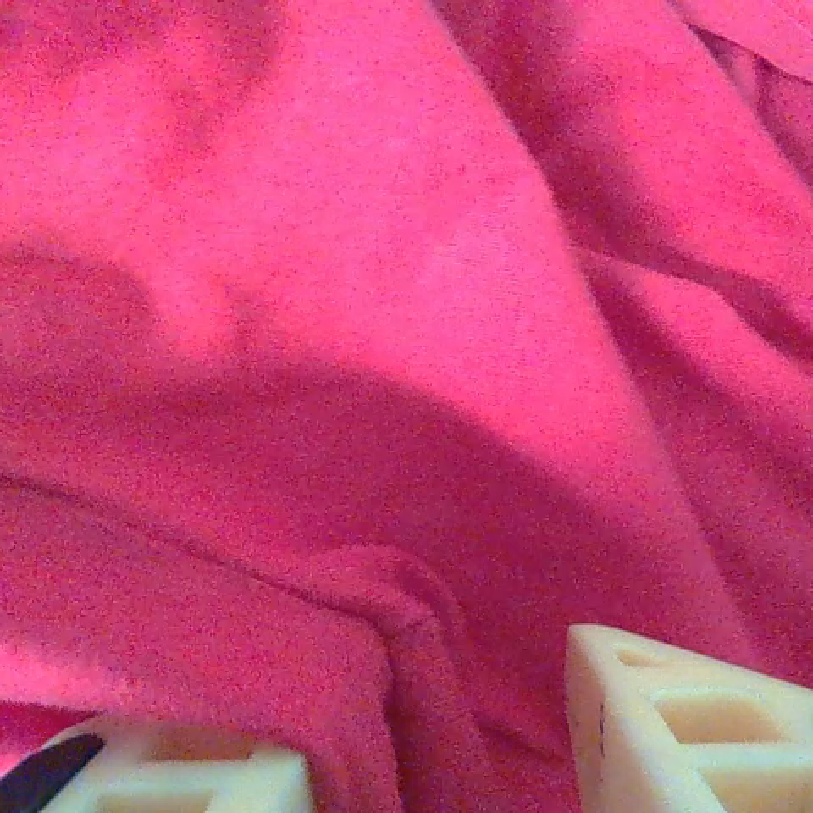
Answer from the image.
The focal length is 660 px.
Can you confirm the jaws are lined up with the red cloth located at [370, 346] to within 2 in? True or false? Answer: true
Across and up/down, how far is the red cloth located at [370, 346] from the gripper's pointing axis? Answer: left by 0.6 in / up by 1.3 in
